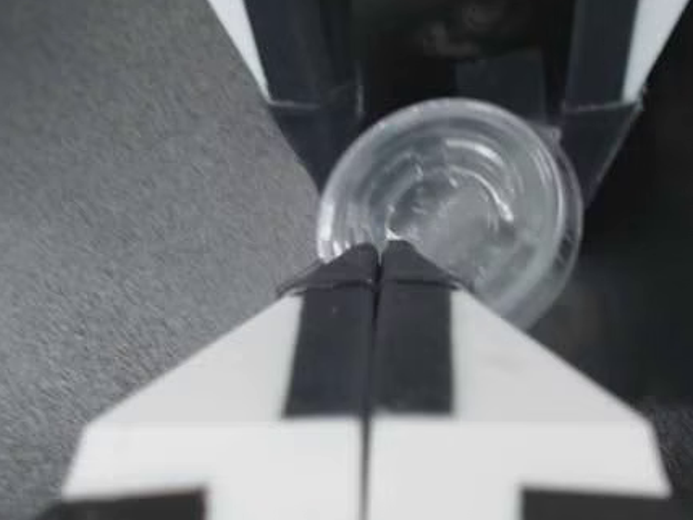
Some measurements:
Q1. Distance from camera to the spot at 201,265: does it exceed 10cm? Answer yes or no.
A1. yes

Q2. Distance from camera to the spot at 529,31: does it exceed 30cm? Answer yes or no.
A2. no

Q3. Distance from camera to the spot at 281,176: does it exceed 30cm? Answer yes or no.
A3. no

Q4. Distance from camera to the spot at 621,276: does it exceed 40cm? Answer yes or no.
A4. no

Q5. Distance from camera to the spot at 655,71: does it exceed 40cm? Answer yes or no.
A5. no

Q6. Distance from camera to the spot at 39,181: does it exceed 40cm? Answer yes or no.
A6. no

